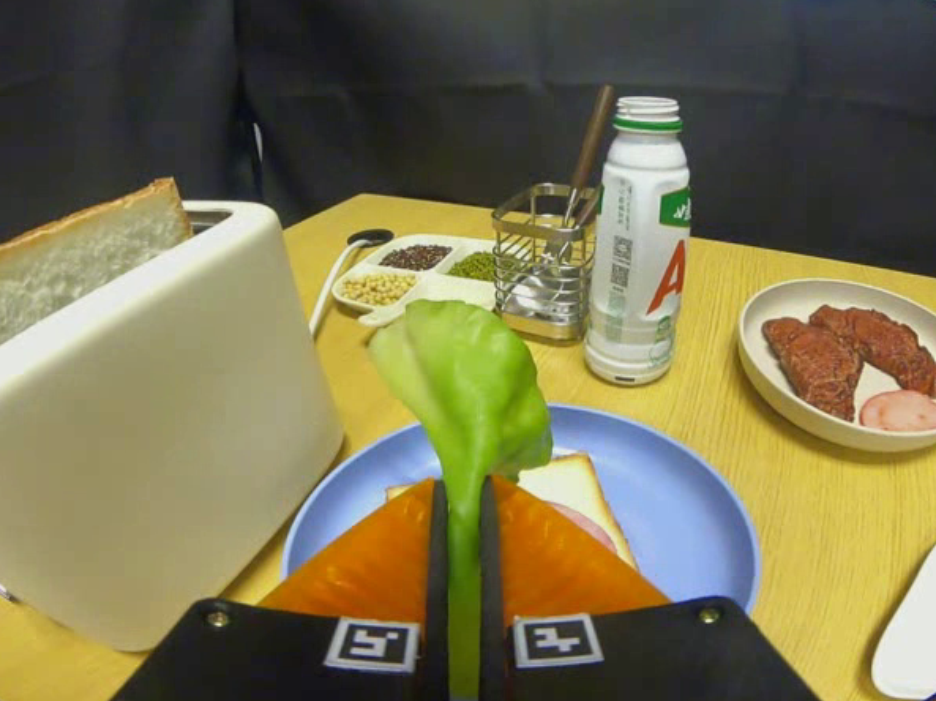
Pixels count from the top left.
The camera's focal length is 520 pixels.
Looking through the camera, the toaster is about 5.3 inches away.
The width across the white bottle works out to 2.1 inches.
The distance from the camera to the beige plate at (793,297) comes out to 14.7 inches.
